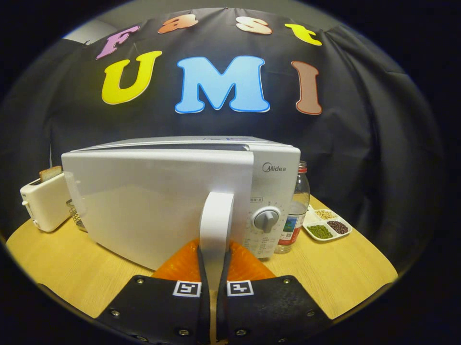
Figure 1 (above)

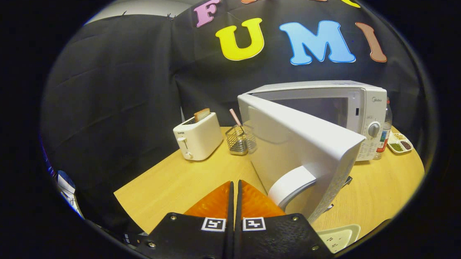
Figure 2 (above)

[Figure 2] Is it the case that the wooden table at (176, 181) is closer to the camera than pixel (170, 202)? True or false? false
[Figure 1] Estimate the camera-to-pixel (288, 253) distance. 270 mm
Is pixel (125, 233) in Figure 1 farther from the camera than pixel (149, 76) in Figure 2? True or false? false
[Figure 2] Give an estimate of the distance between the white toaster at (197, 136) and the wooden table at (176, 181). 197 mm
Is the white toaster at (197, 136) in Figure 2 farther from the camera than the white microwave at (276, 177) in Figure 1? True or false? true
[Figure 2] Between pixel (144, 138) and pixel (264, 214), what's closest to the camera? pixel (264, 214)
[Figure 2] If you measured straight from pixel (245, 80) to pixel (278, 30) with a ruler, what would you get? 381 mm
